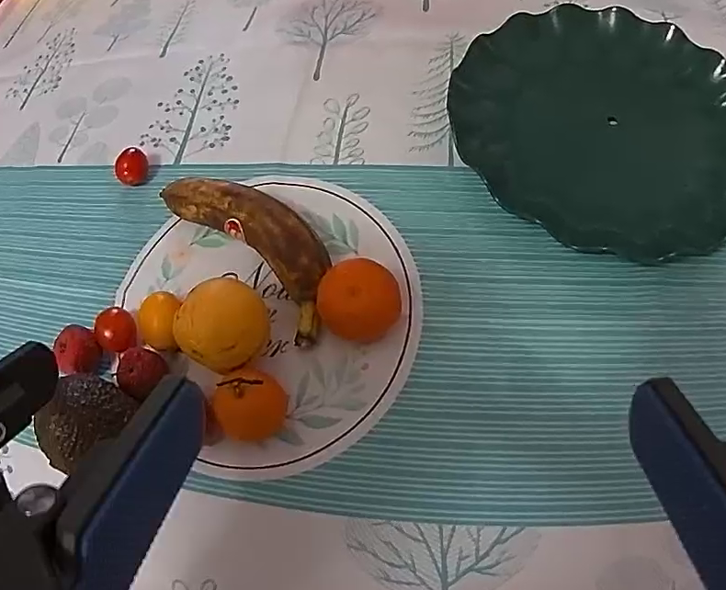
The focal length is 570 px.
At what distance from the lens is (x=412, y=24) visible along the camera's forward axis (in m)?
0.45

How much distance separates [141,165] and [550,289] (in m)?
0.30

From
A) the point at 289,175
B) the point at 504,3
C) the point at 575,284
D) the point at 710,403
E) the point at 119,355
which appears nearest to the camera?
the point at 710,403

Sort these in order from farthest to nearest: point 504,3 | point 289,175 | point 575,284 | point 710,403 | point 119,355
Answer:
point 504,3, point 289,175, point 119,355, point 575,284, point 710,403

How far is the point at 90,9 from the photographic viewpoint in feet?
1.81

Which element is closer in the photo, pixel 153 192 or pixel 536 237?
pixel 536 237

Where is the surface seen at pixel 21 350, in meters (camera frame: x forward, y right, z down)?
(0.139, -0.097, 0.019)

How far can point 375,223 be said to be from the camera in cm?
36.1

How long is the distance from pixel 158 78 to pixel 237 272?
0.768 feet

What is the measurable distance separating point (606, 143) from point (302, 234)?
216 mm

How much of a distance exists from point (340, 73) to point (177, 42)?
0.18m

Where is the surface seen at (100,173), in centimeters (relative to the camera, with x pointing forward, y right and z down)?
(42.0, -21.9, -9.4)

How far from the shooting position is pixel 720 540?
7.3cm

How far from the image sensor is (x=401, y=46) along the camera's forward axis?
435 mm

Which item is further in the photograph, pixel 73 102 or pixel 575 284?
pixel 73 102

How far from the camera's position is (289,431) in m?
0.31

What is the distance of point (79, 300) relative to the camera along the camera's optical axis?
1.206ft

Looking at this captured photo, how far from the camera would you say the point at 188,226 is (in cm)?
38.1

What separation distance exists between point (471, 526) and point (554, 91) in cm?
30.4

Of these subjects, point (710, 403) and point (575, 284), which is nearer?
point (710, 403)

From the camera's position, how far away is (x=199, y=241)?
0.37 metres

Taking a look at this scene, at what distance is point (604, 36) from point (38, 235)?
0.49 meters

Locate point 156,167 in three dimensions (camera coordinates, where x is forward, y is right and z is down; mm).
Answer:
(412, -164, -95)
